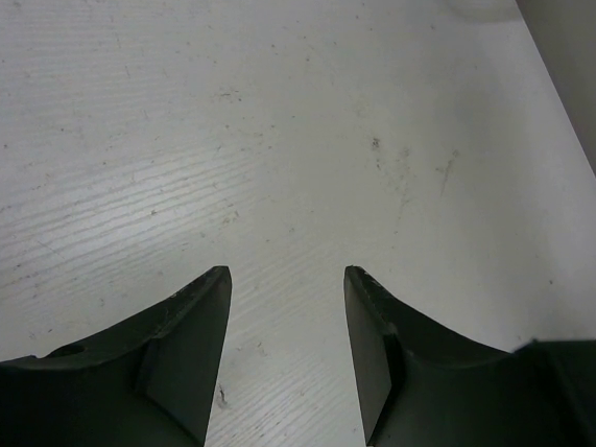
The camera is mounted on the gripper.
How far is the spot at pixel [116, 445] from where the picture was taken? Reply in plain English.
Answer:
The camera depth at the spot at pixel [116, 445] is 2.6 in.
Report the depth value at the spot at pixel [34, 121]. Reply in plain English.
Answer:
From the look of it, the spot at pixel [34, 121] is 6.9 in from the camera.
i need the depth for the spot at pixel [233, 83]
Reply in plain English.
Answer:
The camera is separated from the spot at pixel [233, 83] by 9.5 in.
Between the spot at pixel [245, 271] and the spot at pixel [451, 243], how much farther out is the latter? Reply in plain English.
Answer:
With the spot at pixel [245, 271] set to zero depth, the spot at pixel [451, 243] sits at 4.2 in.
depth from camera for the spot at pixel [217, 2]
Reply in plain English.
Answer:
The camera is separated from the spot at pixel [217, 2] by 9.8 in.
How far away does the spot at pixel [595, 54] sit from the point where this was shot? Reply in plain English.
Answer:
The camera depth at the spot at pixel [595, 54] is 20.6 in.
